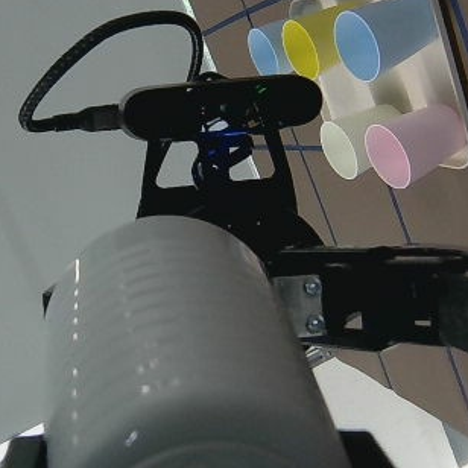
width of the light-blue cup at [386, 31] less than 5 cm?
(A) No
(B) Yes
A
With respect to the light-blue cup at [386, 31], what is the relative position of the tray at [424, 79] along the camera's left/right, up/down and forward/back axes?
(A) 7.4 cm to the left, 3.1 cm up, 9.1 cm forward
(B) 7.4 cm to the right, 3.1 cm up, 9.1 cm forward
(C) 7.4 cm to the left, 3.1 cm down, 9.1 cm forward
(D) 7.4 cm to the right, 3.1 cm down, 9.1 cm forward
D
